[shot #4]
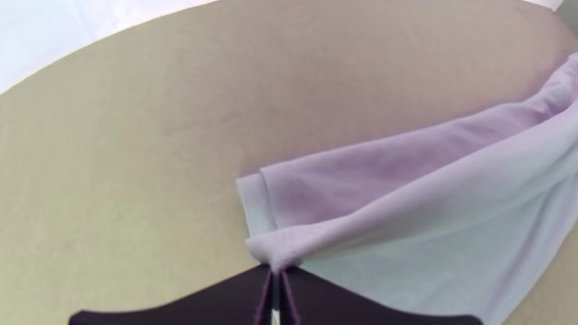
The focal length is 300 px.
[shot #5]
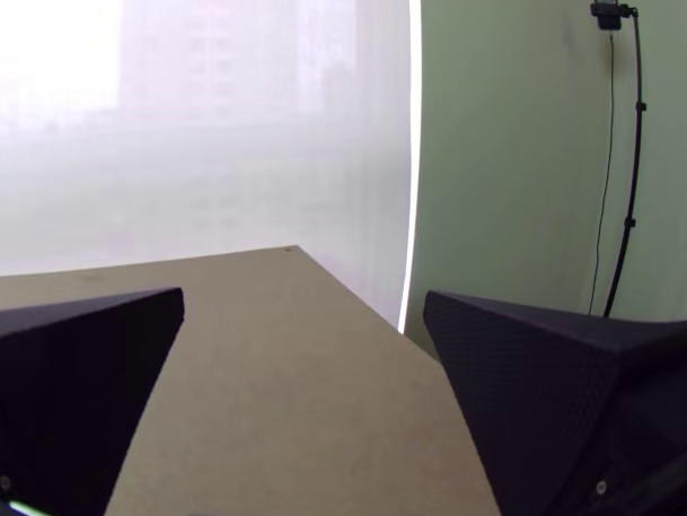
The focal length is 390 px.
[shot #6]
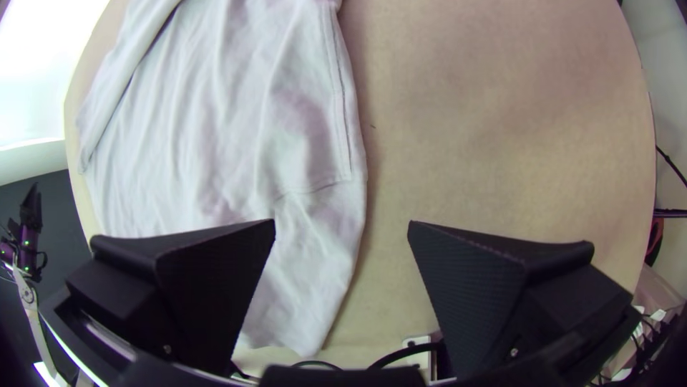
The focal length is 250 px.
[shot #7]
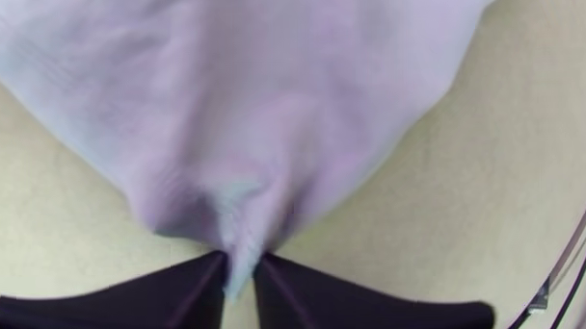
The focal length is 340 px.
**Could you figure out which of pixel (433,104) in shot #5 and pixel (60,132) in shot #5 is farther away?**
Pixel (433,104) in shot #5.

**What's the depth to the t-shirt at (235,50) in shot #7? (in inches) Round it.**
4 inches.

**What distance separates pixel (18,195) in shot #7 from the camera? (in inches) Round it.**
3 inches.

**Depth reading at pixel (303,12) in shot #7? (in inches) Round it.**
4 inches.

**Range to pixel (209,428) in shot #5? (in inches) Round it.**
10 inches.

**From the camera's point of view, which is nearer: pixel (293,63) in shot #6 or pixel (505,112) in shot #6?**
Pixel (505,112) in shot #6.

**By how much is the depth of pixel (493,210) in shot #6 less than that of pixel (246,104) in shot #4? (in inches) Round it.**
3 inches.

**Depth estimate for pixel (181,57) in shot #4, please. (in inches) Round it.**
9 inches.

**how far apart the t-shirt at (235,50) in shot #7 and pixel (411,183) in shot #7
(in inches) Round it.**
3 inches.

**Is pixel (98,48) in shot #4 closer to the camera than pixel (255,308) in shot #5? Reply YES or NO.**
YES.

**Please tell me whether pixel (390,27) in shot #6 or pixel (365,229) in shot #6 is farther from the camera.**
Pixel (365,229) in shot #6.

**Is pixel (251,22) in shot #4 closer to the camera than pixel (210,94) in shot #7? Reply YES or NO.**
NO.

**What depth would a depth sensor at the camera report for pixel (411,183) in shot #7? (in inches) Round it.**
5 inches.

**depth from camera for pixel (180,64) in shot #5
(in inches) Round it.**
18 inches.

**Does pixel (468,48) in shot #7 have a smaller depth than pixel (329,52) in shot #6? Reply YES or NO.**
YES.

